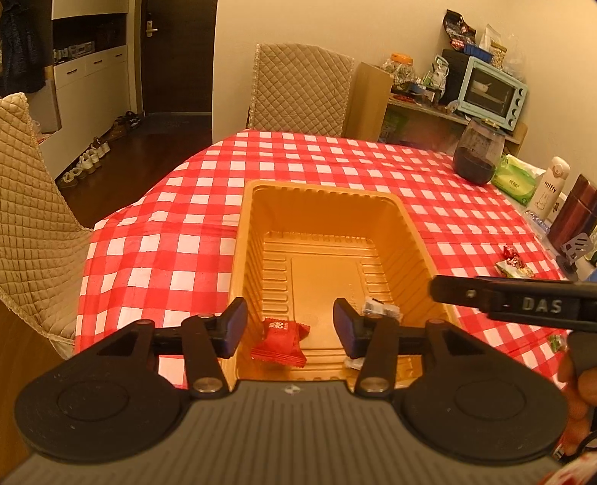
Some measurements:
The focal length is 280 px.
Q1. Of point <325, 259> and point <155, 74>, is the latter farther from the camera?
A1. Yes.

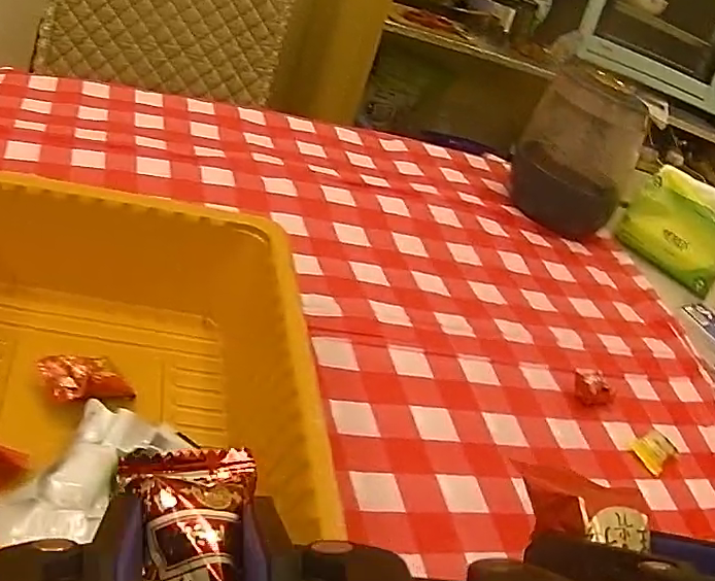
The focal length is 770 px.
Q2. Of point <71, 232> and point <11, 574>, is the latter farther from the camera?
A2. No.

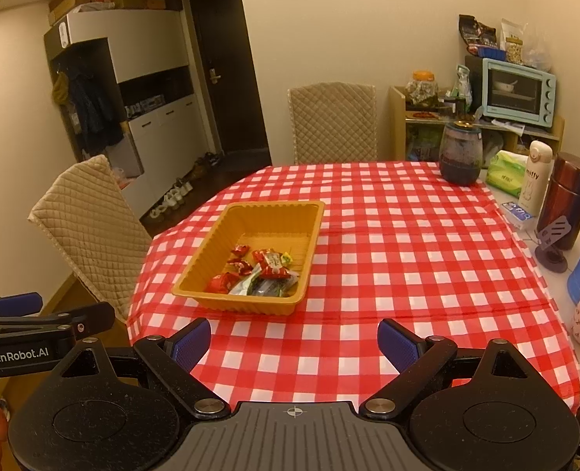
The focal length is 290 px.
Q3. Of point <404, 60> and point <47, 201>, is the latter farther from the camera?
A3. No.

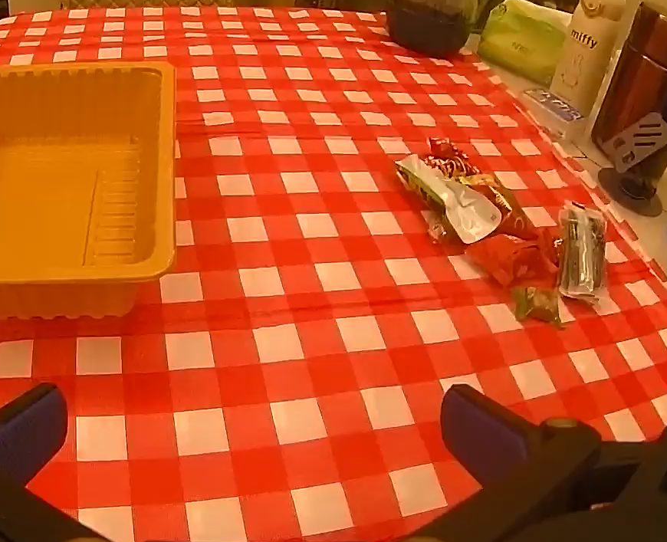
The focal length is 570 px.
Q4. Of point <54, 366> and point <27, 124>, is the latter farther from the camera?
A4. Yes.

